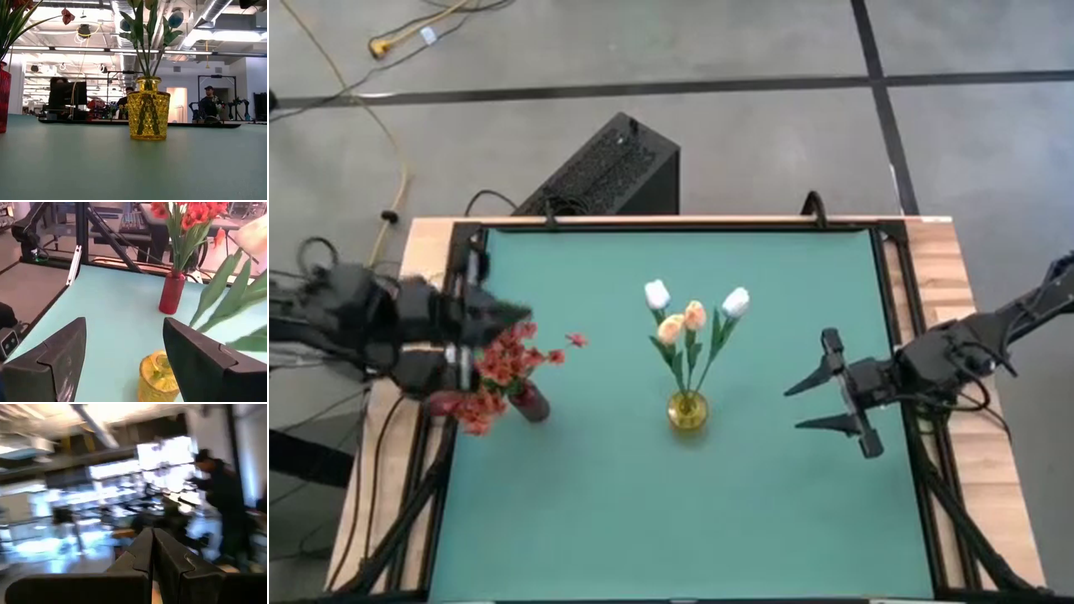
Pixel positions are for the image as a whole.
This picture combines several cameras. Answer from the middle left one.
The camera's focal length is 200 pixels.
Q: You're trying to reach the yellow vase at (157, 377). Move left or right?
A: right
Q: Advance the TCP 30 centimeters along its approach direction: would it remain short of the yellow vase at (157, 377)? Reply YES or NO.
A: NO
